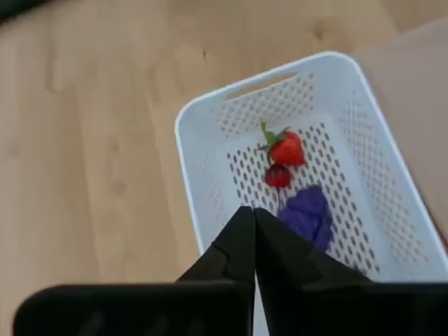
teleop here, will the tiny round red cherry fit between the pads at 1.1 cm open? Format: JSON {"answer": false}
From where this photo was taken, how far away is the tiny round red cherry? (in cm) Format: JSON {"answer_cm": 27.6}
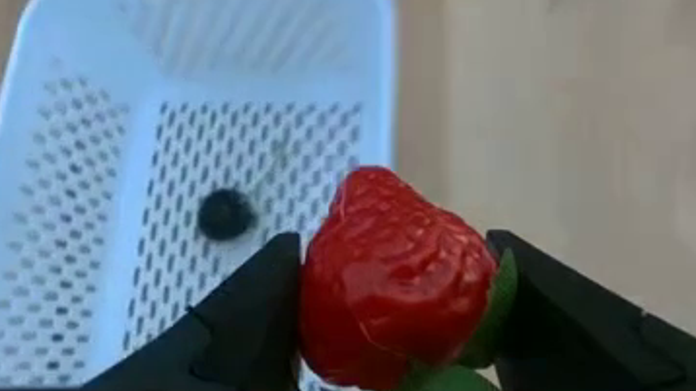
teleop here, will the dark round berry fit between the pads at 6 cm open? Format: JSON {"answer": true}
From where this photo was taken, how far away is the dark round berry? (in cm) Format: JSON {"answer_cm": 30.1}
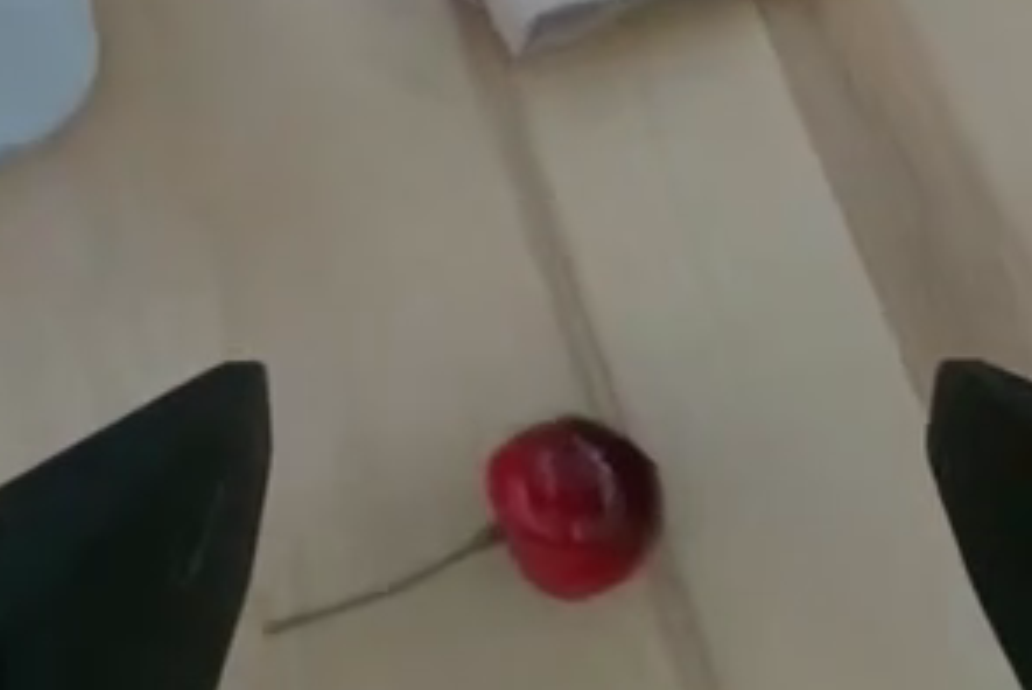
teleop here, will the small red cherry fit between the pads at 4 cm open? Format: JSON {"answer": true}
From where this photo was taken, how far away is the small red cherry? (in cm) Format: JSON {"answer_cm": 14.9}
